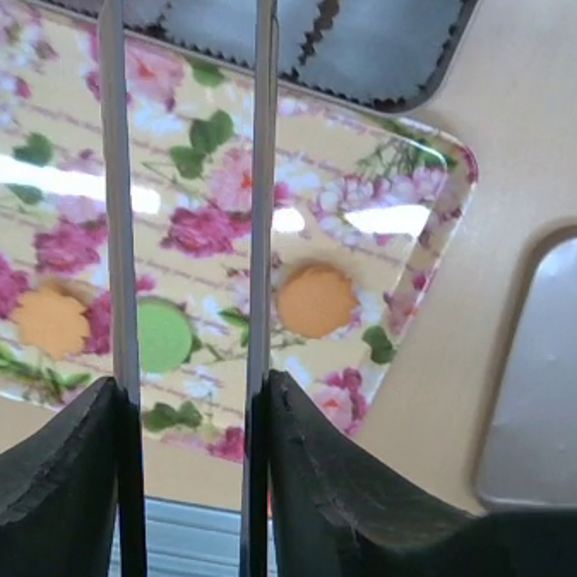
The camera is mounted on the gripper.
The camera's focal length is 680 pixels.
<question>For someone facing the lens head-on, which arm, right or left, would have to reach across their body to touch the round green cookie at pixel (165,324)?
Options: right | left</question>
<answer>left</answer>
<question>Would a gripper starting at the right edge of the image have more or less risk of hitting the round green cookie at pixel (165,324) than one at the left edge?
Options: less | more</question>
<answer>less</answer>
